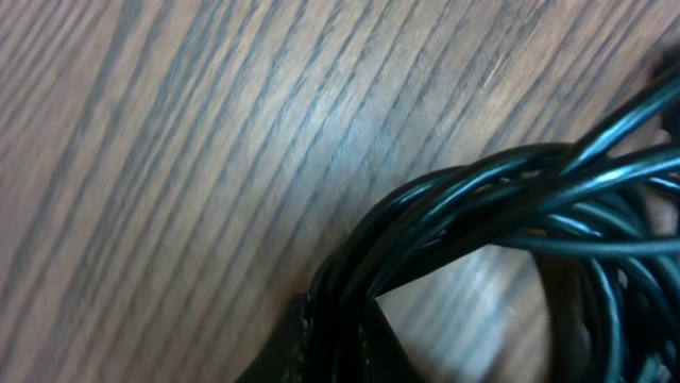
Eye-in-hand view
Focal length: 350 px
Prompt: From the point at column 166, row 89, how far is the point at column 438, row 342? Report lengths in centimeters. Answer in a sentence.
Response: Measured point to point, the point at column 166, row 89 and the point at column 438, row 342 are 11.9 centimeters apart.

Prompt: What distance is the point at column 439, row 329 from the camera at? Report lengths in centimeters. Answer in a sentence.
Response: Along the camera's viewing axis, the point at column 439, row 329 is 10.7 centimeters out.

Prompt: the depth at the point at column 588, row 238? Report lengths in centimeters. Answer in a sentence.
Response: The distance from the camera to the point at column 588, row 238 is 8.8 centimeters.

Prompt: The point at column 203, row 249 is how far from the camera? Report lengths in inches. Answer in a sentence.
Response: Relative to the camera, the point at column 203, row 249 sits at a depth of 4.4 inches.

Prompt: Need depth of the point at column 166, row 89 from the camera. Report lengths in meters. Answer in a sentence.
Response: The z-distance from the camera to the point at column 166, row 89 is 0.114 meters.

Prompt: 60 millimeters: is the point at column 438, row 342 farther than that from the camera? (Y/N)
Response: Y

